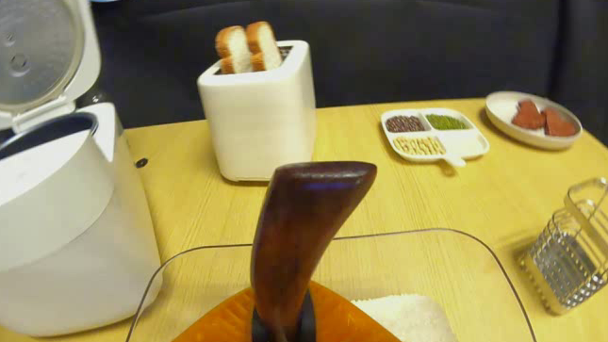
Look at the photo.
Q: Need depth of the wooden table near column 185, row 202 from the camera.
A: ~14.8 inches
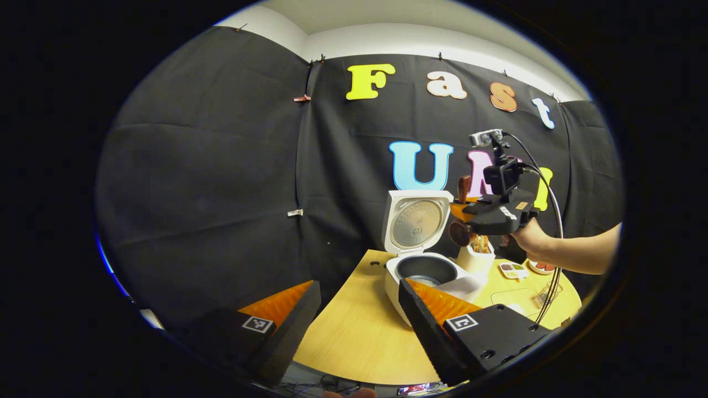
Q: Need depth of the white chopstick holder near column 477, row 256 from the camera.
A: ~20.6 inches
